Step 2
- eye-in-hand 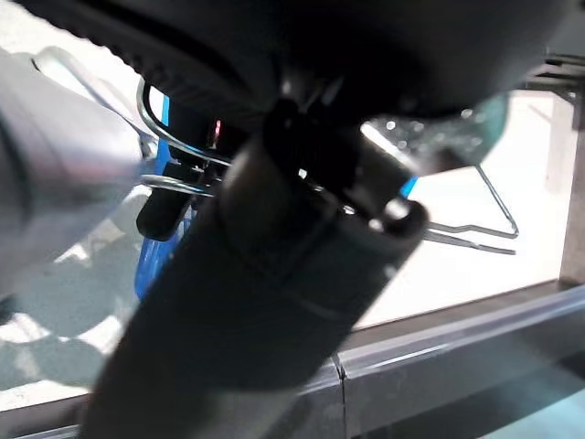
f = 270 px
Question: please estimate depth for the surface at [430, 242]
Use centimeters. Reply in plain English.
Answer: The surface at [430, 242] sits about 67.0 centimeters away.

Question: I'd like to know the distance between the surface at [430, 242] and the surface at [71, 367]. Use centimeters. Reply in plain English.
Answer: Around 79.6 centimeters, point to point.

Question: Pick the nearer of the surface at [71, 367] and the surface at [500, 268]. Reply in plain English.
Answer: Looks like the surface at [71, 367].

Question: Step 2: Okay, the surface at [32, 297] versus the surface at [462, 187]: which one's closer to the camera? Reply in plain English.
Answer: I'd say the surface at [32, 297].

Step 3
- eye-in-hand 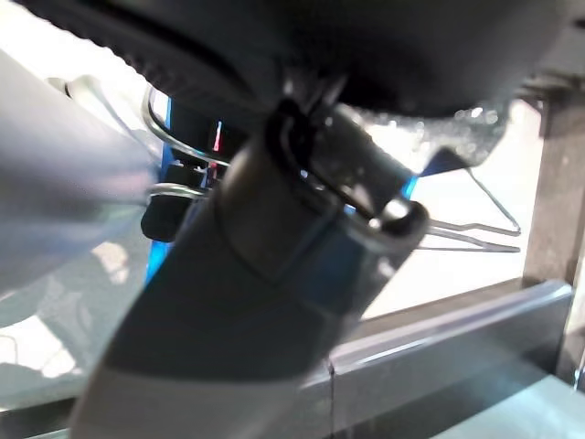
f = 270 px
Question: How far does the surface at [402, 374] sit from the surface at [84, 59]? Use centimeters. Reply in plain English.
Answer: They're about 82.1 centimeters apart.

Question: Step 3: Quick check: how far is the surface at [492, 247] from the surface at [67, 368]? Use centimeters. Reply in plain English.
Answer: Estimated: 107.9 centimeters.

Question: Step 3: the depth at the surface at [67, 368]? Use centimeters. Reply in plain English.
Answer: I'd estimate 48.9 centimeters.

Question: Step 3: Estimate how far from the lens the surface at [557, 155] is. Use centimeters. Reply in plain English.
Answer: The depth is 78.7 centimeters.

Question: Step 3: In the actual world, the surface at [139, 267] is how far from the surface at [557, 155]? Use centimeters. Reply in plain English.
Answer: About 112.8 centimeters.

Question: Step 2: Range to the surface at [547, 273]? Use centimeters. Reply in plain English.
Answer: About 80.5 centimeters from the camera.

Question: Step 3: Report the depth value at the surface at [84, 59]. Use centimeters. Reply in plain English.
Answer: Estimated at 41.8 centimeters.

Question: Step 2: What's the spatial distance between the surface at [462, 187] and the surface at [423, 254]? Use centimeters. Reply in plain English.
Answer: Roughly 18.9 centimeters.

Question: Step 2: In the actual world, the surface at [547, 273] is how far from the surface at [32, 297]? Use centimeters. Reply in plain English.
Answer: Approximately 125.7 centimeters.

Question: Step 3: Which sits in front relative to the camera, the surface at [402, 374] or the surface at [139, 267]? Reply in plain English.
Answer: It's the surface at [139, 267].

